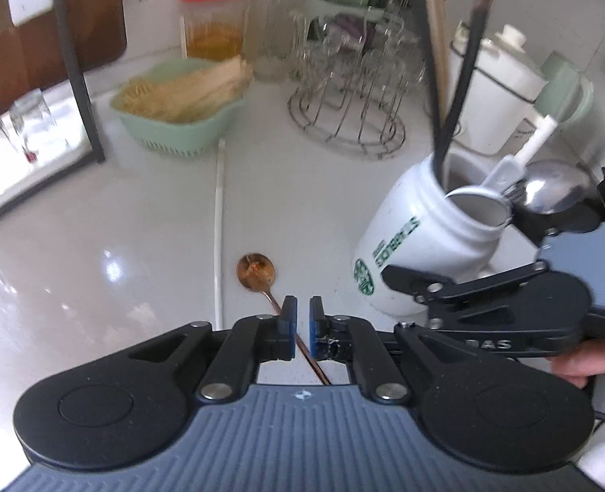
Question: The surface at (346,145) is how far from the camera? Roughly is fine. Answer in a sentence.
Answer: The distance between the camera and the surface at (346,145) comes out to 36 cm.

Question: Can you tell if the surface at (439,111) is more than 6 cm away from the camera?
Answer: Yes

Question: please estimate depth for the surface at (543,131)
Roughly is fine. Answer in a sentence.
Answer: The z-distance from the camera to the surface at (543,131) is 34 cm.

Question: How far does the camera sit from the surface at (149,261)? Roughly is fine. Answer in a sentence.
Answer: From the lens, the surface at (149,261) is about 23 cm away.

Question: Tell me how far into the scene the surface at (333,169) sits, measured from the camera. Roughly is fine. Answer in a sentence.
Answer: The photo places the surface at (333,169) at a depth of 33 cm.

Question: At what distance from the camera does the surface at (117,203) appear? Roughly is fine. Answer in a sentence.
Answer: Relative to the camera, the surface at (117,203) sits at a depth of 25 cm.

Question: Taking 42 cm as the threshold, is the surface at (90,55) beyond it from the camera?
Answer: No

